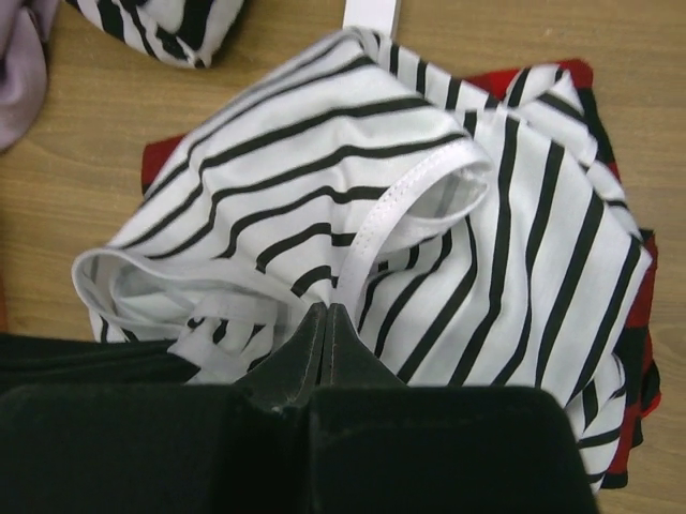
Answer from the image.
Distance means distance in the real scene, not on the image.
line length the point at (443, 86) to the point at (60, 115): 274mm
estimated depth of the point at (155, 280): 211mm
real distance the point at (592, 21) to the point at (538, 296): 172mm
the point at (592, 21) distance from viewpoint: 233mm
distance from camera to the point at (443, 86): 187mm
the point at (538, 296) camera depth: 169mm
